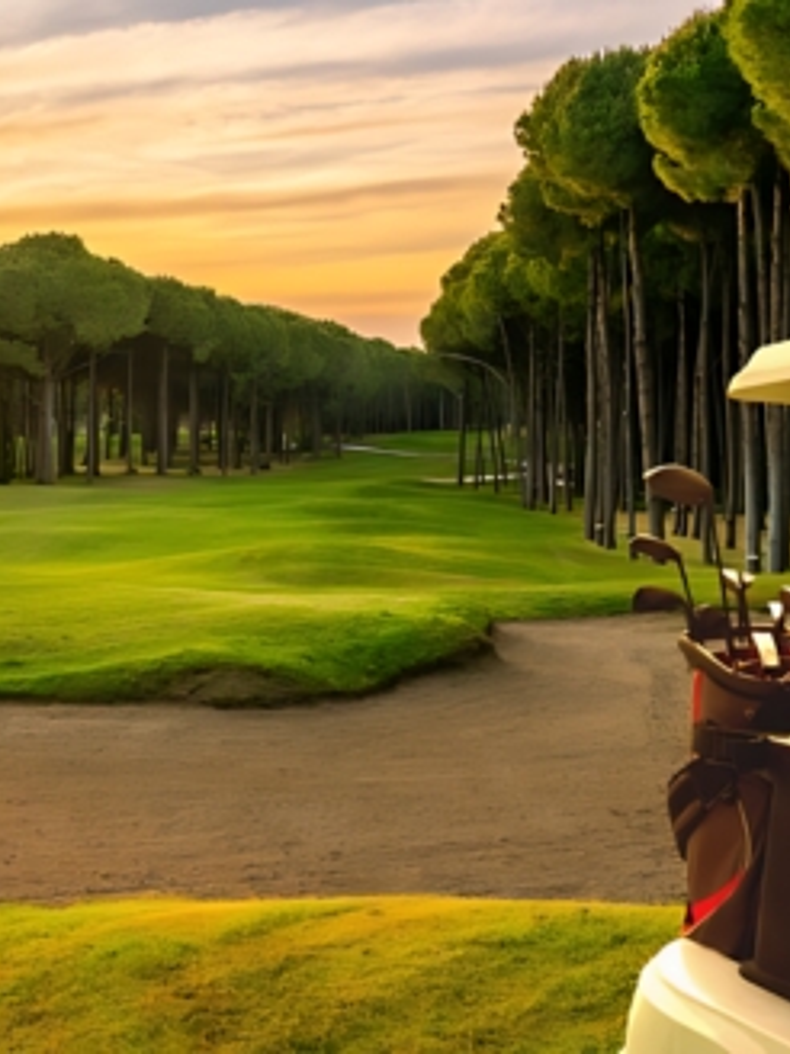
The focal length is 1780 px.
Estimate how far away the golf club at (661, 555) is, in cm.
544.9
